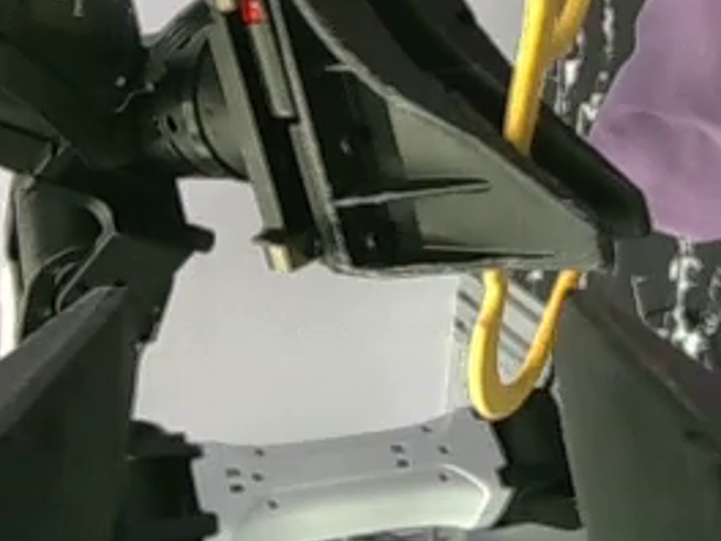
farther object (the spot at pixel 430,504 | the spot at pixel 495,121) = the spot at pixel 430,504
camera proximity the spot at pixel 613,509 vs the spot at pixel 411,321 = the spot at pixel 613,509
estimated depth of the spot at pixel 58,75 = 35 centimeters
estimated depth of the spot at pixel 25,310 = 41 centimeters
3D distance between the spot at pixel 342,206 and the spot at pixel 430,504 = 40 centimeters
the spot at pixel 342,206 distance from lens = 31 centimeters
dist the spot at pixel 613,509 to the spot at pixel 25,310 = 34 centimeters
